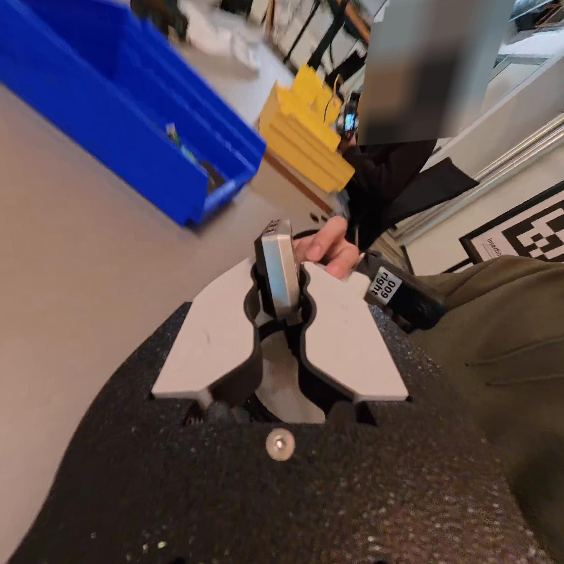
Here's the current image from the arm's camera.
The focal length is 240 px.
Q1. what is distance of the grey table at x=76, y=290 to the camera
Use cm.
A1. 22.5

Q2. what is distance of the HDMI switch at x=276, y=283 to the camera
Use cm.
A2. 10.6

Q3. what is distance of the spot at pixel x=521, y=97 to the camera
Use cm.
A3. 281.6

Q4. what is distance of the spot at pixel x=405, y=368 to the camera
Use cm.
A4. 6.9

